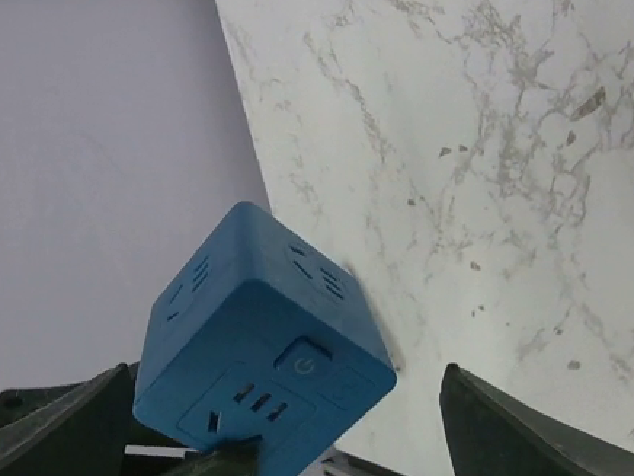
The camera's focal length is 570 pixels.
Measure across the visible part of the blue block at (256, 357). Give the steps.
True size ≈ 7.3 cm
Opposite edges: (169, 286), (345, 429)
Size in pixels = √((345 - 169)² + (429 - 286)²) = 227 px
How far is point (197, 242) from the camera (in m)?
0.770
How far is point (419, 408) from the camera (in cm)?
56.5
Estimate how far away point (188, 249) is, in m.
0.765
